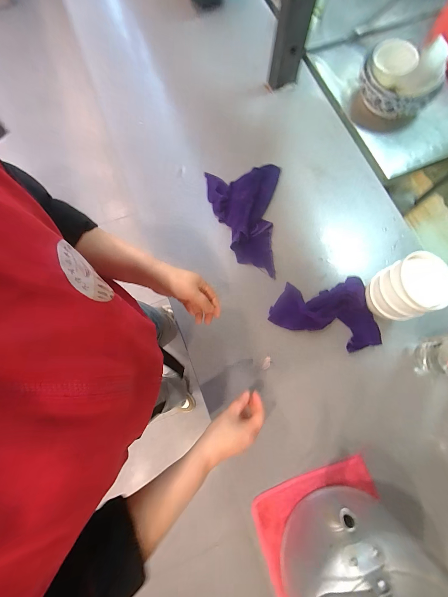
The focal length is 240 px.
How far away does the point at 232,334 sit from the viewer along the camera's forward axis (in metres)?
0.530

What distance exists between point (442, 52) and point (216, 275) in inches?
28.01

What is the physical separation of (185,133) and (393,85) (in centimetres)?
113.3

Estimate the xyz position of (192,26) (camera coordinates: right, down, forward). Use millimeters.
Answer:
(-104, -890, 797)

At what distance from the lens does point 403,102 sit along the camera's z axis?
603 millimetres

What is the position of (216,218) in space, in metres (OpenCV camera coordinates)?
(-0.018, -0.196, 0.593)

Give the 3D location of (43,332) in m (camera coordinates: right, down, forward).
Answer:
(-0.128, 0.024, 0.172)

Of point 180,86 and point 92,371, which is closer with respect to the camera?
point 92,371

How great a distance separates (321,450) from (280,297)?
1.047ft

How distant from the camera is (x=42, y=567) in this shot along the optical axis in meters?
0.164

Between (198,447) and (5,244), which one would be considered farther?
(198,447)

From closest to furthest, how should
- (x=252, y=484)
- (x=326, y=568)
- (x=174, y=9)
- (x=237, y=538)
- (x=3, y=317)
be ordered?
(x=3, y=317)
(x=326, y=568)
(x=252, y=484)
(x=174, y=9)
(x=237, y=538)

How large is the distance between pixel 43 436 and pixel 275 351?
42.2cm

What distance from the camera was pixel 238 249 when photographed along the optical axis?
0.564 meters

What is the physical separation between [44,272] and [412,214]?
1.571m

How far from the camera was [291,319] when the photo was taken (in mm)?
521

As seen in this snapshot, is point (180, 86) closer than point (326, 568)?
No

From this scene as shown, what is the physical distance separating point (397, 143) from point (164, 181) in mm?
1545

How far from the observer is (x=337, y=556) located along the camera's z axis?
32.5 centimetres

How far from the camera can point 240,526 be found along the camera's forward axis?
1158 mm

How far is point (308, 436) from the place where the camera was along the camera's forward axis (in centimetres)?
49.2

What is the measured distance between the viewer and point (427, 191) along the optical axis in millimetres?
1163

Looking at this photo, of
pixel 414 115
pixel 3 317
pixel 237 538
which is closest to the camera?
pixel 3 317
